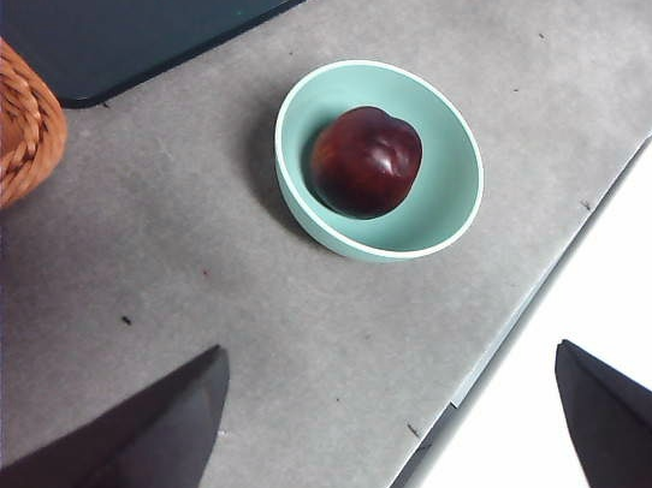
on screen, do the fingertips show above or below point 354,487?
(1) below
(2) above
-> (2) above
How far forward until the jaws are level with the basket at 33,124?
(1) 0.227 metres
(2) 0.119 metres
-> (2) 0.119 metres
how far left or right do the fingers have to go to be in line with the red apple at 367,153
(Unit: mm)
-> 15 millimetres left
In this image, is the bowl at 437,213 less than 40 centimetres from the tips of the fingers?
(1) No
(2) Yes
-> (2) Yes
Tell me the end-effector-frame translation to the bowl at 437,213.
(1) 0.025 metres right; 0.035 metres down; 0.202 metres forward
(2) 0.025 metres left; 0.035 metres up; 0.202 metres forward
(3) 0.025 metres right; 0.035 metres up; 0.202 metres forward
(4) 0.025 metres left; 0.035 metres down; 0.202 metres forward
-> (1) 0.025 metres right; 0.035 metres down; 0.202 metres forward
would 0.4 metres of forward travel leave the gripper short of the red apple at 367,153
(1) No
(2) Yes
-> (1) No
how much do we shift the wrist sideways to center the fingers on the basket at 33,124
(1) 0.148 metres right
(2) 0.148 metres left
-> (2) 0.148 metres left
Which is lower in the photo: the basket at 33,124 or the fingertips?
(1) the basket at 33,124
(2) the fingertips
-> (2) the fingertips
